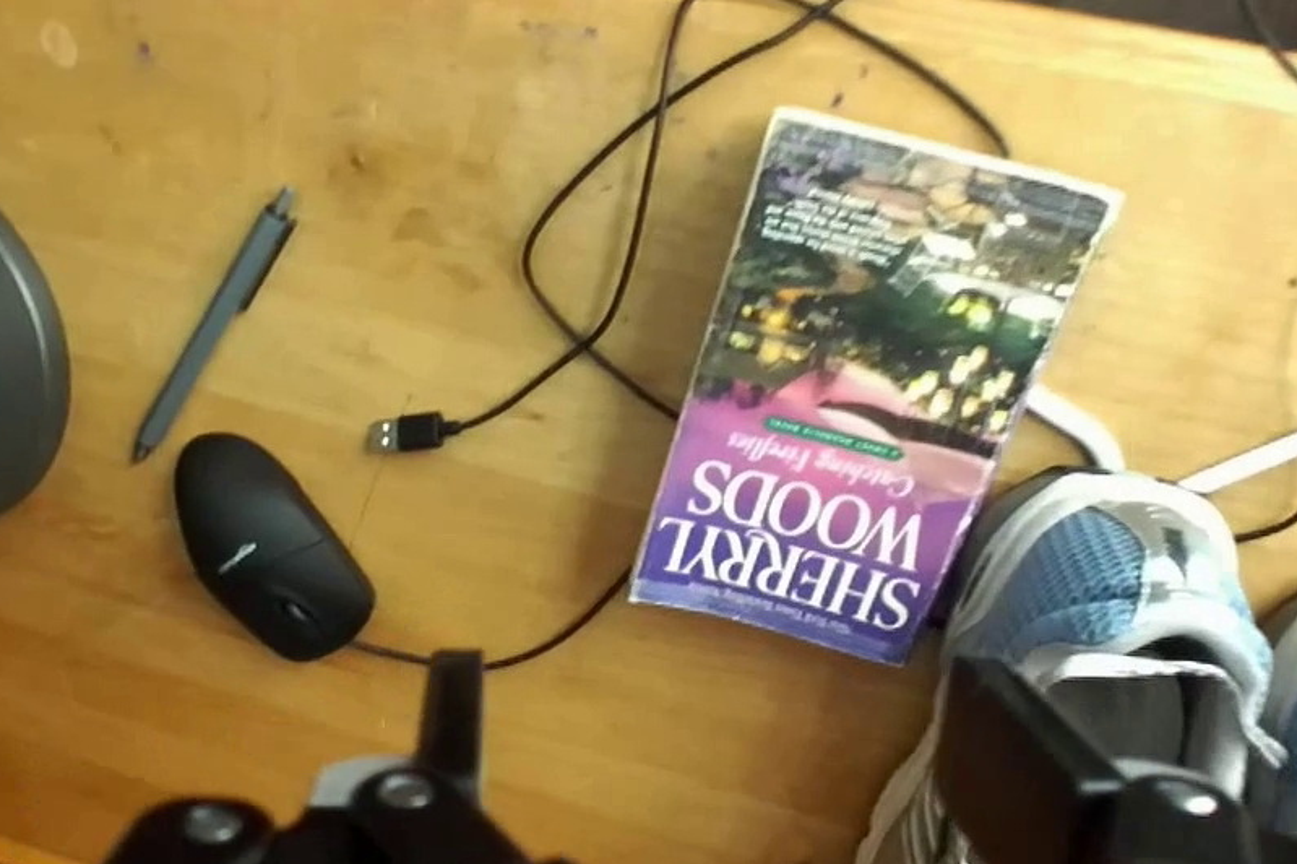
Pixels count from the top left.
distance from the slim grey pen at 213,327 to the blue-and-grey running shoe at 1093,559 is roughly three hundred thirty-one millimetres
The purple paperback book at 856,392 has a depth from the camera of three hundred ninety millimetres.
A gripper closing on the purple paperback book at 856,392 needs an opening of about one hundred four millimetres.
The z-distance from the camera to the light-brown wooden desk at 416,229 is four hundred forty-nine millimetres.
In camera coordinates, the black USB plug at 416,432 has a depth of four hundred seventy-two millimetres.
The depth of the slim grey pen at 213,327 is four hundred eighty millimetres.
